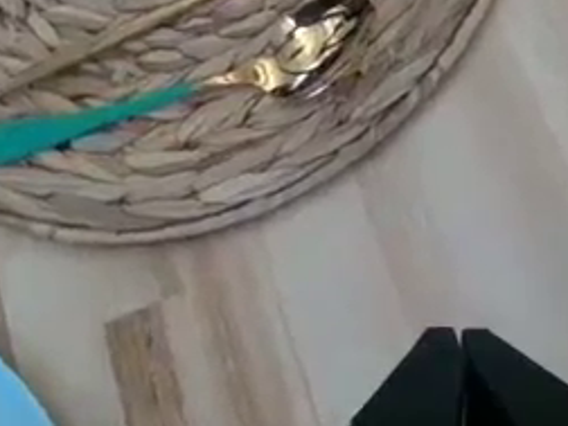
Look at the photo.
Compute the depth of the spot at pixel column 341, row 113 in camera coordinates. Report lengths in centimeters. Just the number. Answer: 32.6
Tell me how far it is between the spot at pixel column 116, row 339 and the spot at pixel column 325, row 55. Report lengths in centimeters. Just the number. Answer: 15.7
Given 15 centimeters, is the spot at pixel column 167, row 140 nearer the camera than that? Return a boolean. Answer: false
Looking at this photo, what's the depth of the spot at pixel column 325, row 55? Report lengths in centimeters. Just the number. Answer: 33.1
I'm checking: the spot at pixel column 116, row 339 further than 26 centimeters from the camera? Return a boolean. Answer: true
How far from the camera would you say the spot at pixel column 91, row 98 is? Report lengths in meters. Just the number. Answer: 0.369
